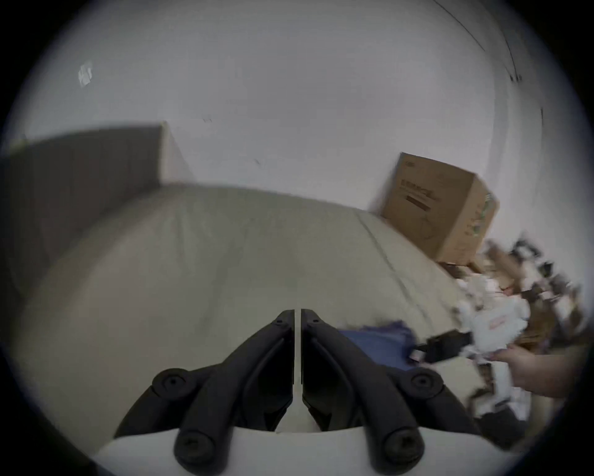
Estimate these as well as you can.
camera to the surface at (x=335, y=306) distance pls About 34.8 cm.
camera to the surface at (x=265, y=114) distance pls About 79.7 cm.
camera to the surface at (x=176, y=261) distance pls About 34.0 cm.
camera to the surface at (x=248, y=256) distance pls About 42.5 cm.
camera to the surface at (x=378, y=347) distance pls About 26.4 cm.
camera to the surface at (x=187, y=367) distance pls About 16.9 cm.
